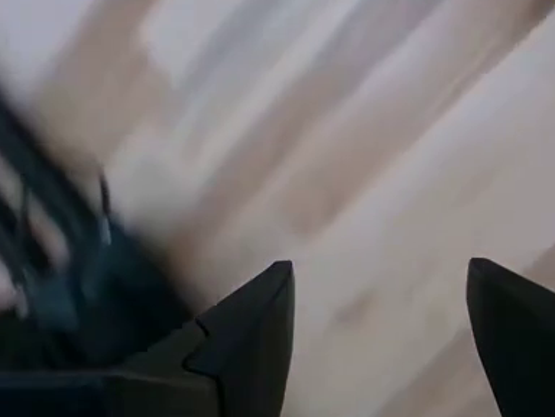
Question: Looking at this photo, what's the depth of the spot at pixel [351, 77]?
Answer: about 25.9cm

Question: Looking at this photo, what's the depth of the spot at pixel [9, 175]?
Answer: about 35.8cm

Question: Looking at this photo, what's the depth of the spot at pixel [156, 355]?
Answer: about 6.7cm

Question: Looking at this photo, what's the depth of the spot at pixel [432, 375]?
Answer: about 26.0cm

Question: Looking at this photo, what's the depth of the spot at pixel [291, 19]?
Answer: about 26.9cm

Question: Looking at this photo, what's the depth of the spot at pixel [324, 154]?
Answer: about 27.1cm

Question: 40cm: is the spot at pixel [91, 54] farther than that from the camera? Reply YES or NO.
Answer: NO

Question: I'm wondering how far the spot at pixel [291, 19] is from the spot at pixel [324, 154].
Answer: about 8.0cm

